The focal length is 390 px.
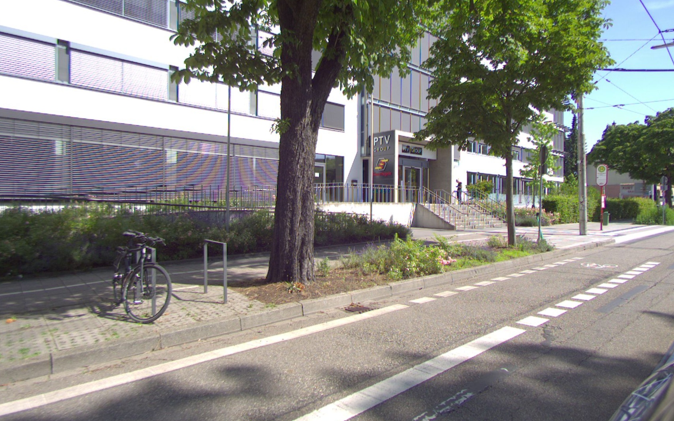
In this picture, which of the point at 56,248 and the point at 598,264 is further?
the point at 598,264

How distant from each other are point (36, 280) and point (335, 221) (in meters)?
8.10

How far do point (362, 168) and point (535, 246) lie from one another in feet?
48.2

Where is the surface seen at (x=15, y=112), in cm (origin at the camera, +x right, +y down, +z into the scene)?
(-1116, -327, 1329)

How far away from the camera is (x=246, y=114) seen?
20.0ft

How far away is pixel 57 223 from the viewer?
28.5 feet

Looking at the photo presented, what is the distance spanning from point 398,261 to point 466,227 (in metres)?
14.3

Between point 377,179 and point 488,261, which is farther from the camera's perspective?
point 377,179

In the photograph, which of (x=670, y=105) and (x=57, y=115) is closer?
(x=57, y=115)

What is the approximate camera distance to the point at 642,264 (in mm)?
10042

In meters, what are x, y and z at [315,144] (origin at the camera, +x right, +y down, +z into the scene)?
(-1.23, -3.67, 22.41)

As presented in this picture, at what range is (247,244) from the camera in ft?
20.9

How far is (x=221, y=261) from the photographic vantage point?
9.63 metres

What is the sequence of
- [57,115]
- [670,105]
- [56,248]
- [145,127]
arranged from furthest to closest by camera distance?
[670,105]
[145,127]
[57,115]
[56,248]

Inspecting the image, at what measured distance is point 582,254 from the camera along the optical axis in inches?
494

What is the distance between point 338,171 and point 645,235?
1632cm

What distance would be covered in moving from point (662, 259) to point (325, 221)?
975 cm

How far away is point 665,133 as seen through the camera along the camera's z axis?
3088 centimetres

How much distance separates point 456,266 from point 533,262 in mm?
3061

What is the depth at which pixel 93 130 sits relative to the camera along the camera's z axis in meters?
14.9

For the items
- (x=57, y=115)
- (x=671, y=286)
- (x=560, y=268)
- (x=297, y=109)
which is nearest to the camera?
(x=297, y=109)

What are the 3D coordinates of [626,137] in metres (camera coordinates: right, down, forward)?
(25.22, -6.10, 34.32)

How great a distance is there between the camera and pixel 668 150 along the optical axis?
35.0 m
